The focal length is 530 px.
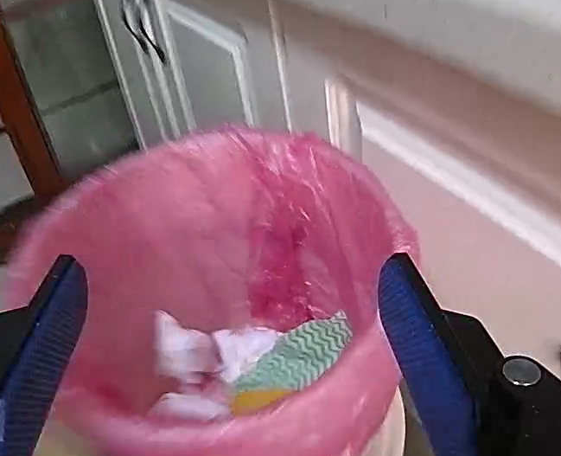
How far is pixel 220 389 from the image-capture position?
0.420 metres

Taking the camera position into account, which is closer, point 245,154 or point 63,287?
point 63,287

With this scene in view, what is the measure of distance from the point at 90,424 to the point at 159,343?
8.05 inches

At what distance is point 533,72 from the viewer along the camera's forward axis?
0.662 feet

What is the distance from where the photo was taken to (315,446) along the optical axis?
242 millimetres

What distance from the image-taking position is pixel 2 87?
1118 mm

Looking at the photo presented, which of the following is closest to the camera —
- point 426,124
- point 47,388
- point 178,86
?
point 47,388

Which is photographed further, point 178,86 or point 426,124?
point 178,86

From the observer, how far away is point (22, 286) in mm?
295

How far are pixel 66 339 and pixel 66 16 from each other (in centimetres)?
128.2

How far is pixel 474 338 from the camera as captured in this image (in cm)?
9.8

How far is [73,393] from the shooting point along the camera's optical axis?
24.4cm

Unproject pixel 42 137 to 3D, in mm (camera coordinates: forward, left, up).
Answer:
(1261, 609, 220)

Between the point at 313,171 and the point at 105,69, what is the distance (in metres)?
1.133

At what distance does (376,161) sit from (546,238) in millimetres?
153

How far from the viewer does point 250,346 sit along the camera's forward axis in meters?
0.454

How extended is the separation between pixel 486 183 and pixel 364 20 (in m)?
0.123

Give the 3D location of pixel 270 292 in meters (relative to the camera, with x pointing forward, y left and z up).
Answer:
(0.477, 0.009, -0.057)

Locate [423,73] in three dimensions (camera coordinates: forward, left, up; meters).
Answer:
(0.298, -0.086, 0.089)

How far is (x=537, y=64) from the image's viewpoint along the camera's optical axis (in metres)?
0.198

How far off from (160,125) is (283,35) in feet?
1.906

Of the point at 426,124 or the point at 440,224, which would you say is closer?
the point at 426,124

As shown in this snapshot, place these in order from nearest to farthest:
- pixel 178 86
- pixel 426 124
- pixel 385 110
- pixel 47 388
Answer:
pixel 47 388 < pixel 426 124 < pixel 385 110 < pixel 178 86
